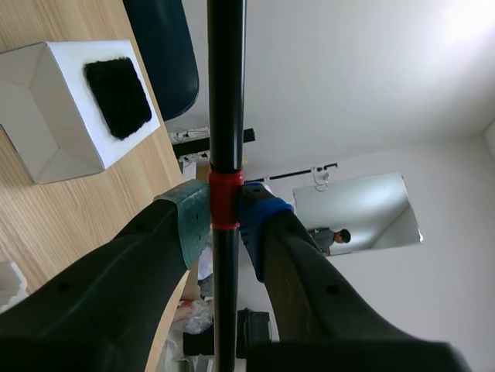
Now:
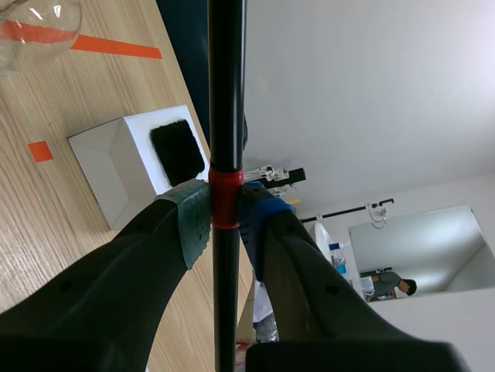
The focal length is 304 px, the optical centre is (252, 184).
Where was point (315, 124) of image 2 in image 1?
[267, 83]
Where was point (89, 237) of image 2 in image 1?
[6, 193]
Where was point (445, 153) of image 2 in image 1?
[386, 122]
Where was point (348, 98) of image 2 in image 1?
[302, 59]
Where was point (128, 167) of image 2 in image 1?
[55, 108]
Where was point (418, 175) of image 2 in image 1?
[359, 142]
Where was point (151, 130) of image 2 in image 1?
[86, 65]
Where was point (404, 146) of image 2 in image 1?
[351, 112]
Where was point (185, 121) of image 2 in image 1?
[128, 59]
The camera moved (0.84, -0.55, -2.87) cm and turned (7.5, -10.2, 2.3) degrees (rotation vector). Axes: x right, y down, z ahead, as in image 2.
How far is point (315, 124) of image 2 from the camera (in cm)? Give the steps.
Same point in image 1: (267, 83)
Lens distortion: small
With the camera's turn undone = (267, 83) rotated by (-7.5, 10.2, -2.3) degrees = (318, 122)
Parallax in x = 318 − 315 = 3 px, too small to triangulate
Estimated depth ≈ 179.0 cm
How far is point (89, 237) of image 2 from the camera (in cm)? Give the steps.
Same point in image 1: (6, 193)
Lens distortion: small
With the camera's turn undone = (6, 193) rotated by (-7.5, 10.2, -2.3) degrees = (84, 238)
Parallax in x = 84 − 89 = -5 px, too small to triangulate
Estimated depth ≈ 32.0 cm
